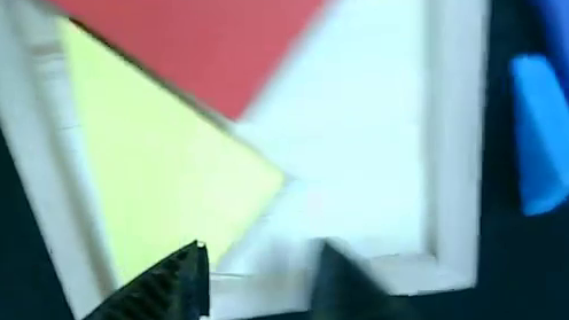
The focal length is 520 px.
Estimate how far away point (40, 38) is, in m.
0.133
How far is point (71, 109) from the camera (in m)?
0.142
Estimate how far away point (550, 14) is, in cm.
13.5
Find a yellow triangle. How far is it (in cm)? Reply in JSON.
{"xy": [177, 181], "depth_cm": 15.3}
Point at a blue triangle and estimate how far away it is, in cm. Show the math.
Position in the image: (554, 161)
Opposite edges: (548, 63), (559, 203)
Size in the image = √((559 − 548)² + (203 − 63)²) = 140 px
Real size ≈ 3.9 cm
Depth = focal length × real size / size in the image = 520 × 3.9 / 140 = 14.5 cm
